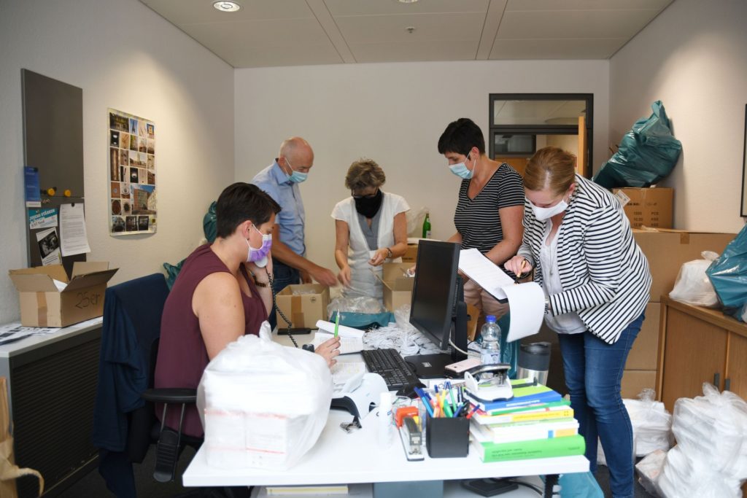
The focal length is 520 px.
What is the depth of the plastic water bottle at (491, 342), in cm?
168.9
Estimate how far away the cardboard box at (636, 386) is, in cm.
304.3
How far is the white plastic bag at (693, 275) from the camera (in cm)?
270.1
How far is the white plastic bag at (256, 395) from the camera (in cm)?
106.2
